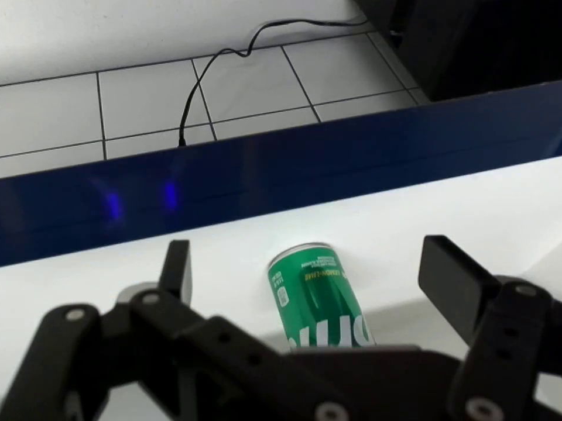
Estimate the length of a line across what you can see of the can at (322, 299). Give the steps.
Actual size ~ 5.4 cm
Edge pixels: (280, 316), (351, 289)
Size in the image = sqrt((351 - 280)**2 + (316 - 289)**2) = 76 px
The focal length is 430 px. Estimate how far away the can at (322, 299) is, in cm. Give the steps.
Distance = focal length * actual size / size in the image = 430 * 5.4 / 76 = 30.6 cm
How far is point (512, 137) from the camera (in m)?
0.319
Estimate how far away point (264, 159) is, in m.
0.305
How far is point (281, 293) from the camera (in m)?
0.313
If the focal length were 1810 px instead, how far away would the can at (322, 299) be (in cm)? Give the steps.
Distance = focal length * actual size / size in the image = 1810 * 5.4 / 76 = 128.6 cm
